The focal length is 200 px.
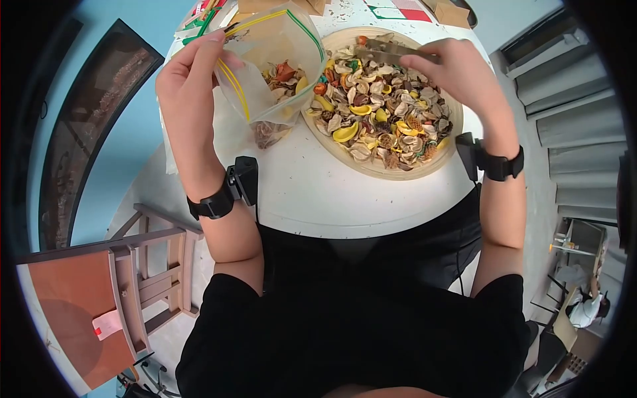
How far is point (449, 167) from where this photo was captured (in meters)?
0.329

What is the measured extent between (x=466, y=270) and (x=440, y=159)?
0.322m

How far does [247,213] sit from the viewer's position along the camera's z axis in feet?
0.948

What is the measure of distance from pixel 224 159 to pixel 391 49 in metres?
0.346

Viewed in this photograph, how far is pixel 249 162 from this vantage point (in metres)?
0.226

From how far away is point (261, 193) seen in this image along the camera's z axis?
12.68 inches

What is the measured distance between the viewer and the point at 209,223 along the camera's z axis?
0.839 ft

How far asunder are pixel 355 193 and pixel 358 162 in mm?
62

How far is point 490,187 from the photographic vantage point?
212 mm

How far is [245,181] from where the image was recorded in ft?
0.764

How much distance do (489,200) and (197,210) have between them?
38.7 cm

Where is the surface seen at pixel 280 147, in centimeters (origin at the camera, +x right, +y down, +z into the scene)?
(-6.9, -8.8, 31.8)

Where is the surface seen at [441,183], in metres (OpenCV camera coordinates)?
(0.224, -0.033, 0.336)

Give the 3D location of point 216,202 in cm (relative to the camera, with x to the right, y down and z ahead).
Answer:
(-12.4, 0.2, 21.7)

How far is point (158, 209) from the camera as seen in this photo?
0.884 meters

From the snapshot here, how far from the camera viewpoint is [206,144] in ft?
0.540
